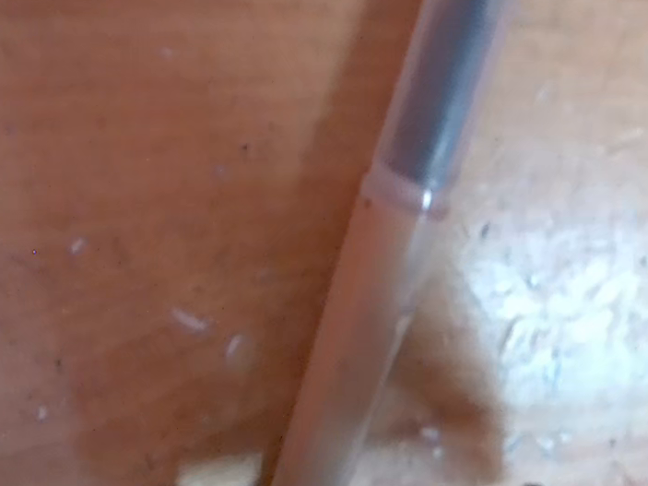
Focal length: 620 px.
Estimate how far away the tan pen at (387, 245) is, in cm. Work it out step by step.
True span ~ 1.2 cm
Edge pixels: (347, 233), (428, 259)
Apparent span = sqrt((428 - 347)**2 + (259 - 233)**2) = 85 px
Depth = focal length * true span / apparent span = 620 * 1.2 / 85 = 8.8 cm
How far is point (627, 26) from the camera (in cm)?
8.1
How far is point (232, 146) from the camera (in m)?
0.080
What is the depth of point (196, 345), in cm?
8.8
